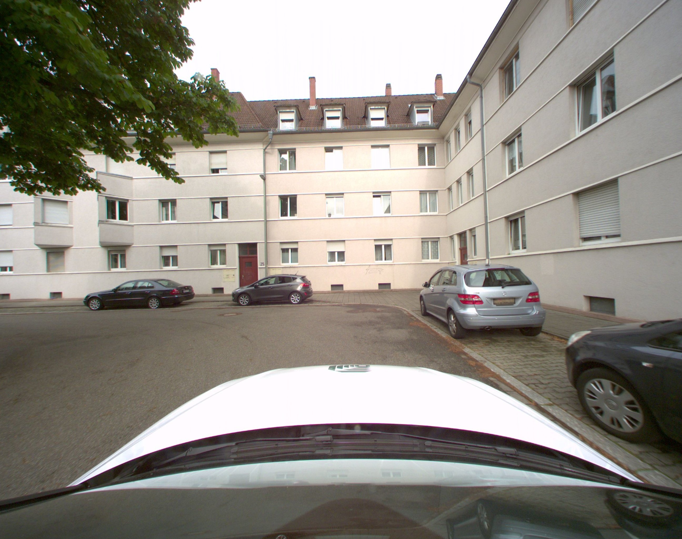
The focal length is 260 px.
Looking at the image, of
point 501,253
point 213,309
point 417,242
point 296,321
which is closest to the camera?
point 296,321

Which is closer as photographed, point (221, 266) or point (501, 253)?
point (501, 253)

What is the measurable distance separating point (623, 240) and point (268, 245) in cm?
1557

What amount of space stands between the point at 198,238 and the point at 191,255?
3.82ft

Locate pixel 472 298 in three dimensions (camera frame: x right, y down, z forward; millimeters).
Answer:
(2564, 604, 5167)

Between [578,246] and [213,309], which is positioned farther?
[213,309]

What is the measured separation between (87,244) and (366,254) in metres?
18.2

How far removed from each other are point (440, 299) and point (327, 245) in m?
11.0

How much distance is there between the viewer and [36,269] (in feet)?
54.6

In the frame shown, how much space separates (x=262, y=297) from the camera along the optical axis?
12.3 m

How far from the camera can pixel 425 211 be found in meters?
16.6

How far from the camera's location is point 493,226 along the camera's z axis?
1107cm

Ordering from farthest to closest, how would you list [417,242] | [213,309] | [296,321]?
[417,242], [213,309], [296,321]

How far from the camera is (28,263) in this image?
656 inches

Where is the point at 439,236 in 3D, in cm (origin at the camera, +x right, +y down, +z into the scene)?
(598, -196, 1631)

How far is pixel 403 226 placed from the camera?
53.6ft

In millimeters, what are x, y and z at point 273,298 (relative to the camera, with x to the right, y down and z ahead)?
(-3499, 1455, 12365)

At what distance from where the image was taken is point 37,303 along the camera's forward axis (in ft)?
51.2

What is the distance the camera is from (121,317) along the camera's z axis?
995 cm

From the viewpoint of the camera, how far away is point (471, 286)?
5230 mm

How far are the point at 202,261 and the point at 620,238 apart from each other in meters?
18.8

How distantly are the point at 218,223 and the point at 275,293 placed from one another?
24.8ft
